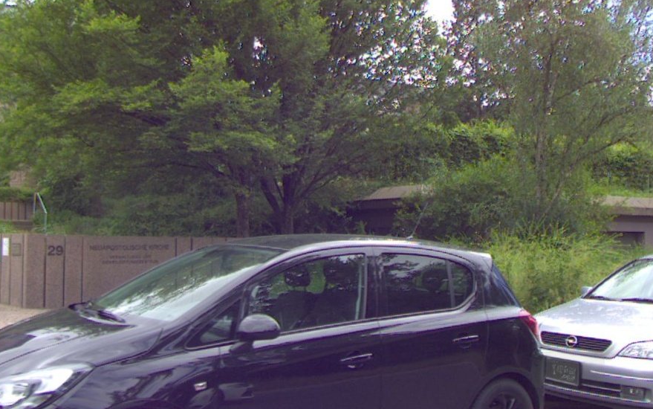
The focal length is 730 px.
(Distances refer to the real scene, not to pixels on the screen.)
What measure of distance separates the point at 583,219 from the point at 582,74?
4.08 metres

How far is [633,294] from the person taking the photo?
6867 mm

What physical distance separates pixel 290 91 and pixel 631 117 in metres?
9.14

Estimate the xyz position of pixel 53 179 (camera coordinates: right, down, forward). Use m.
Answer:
(-9.56, -0.84, 24.90)

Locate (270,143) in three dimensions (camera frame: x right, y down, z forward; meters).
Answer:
(-1.05, -1.06, 13.29)

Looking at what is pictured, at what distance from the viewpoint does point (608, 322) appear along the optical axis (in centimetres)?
624

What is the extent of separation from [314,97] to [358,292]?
11.8 meters

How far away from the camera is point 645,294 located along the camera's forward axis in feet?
22.3

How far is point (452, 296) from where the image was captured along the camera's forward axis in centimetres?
479

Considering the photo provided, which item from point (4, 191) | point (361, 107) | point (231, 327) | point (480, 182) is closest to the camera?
point (231, 327)

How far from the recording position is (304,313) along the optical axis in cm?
469

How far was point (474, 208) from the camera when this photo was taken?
60.6 ft

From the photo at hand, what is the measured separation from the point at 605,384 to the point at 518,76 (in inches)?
461

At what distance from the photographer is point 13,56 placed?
44.4 feet

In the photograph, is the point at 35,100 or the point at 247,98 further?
the point at 35,100

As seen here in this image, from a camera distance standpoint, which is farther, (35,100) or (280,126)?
(35,100)

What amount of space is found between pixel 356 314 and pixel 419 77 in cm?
1603

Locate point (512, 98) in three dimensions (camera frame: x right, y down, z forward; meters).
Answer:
(4.93, -2.71, 20.26)

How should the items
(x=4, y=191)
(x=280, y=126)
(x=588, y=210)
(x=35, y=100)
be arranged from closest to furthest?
(x=280, y=126), (x=35, y=100), (x=588, y=210), (x=4, y=191)

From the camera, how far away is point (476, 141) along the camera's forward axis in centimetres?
2106

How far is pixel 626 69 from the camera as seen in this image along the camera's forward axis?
16731 millimetres

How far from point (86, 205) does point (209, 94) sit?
1418 centimetres

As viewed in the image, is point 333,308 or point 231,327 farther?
point 333,308
